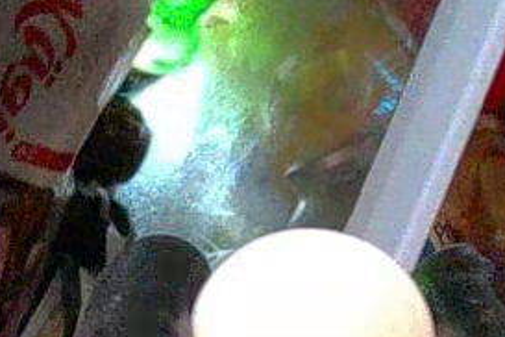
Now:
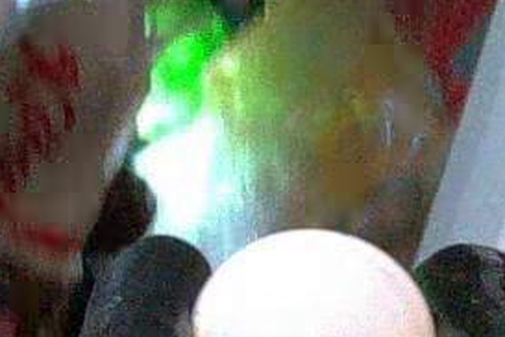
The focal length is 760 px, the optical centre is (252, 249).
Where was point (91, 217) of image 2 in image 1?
[85, 137]
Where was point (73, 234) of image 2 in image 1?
[67, 152]
